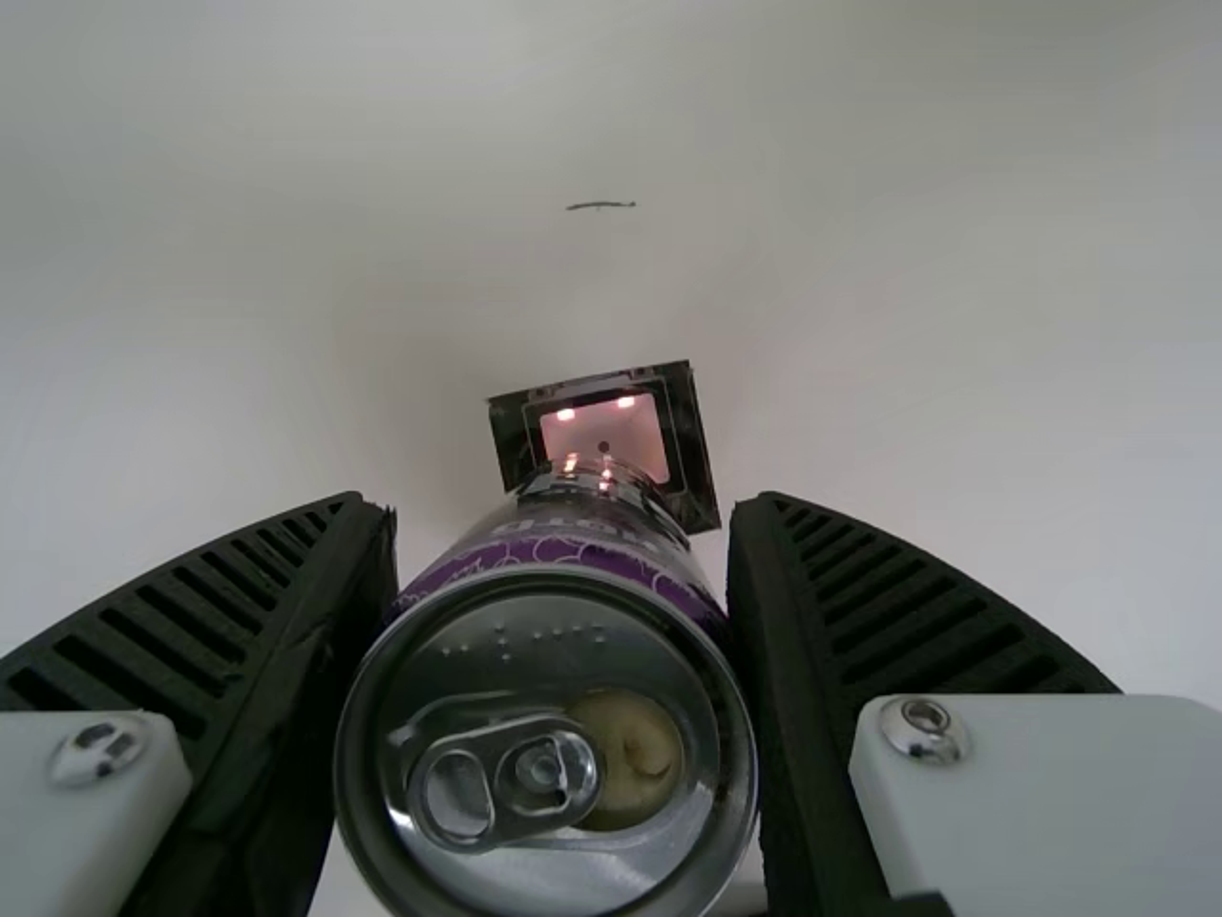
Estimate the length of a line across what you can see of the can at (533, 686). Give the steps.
Real size ≈ 5.0 cm
Opposite edges: (354, 686), (737, 686)
Size in pixels = 737 - 354 = 383 px
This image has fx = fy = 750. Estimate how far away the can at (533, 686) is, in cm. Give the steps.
Distance = focal length * real size / size in pixels = 750 * 5.0 / 383 = 9.8 cm
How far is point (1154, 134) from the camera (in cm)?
24.9
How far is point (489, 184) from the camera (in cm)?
25.0
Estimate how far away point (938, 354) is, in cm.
25.4
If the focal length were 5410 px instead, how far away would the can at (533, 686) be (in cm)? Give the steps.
Distance = focal length * real size / size in pixels = 5410 * 5.0 / 383 = 70.6 cm
